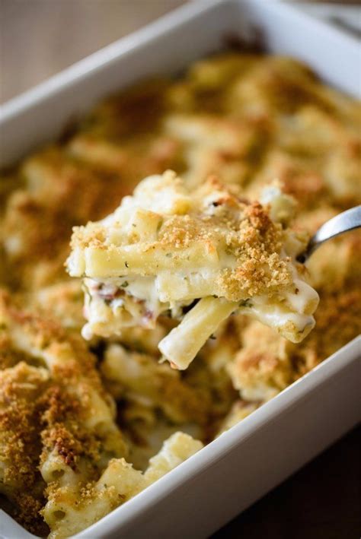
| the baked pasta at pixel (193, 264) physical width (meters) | 0.08 |
